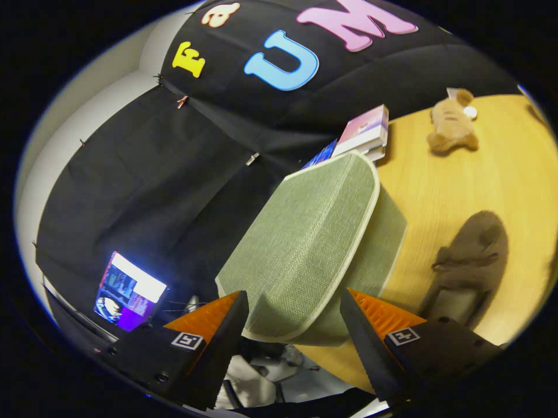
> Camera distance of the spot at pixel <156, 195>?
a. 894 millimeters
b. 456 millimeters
a.
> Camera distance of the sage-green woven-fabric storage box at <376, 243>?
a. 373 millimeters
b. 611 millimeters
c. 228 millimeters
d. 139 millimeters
c.
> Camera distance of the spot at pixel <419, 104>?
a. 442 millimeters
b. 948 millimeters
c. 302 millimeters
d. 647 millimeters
a.
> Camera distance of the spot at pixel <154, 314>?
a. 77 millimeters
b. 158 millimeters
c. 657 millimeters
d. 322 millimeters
c.
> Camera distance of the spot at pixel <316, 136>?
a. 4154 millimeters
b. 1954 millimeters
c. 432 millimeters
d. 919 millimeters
d.
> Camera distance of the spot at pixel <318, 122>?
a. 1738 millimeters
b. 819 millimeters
b.
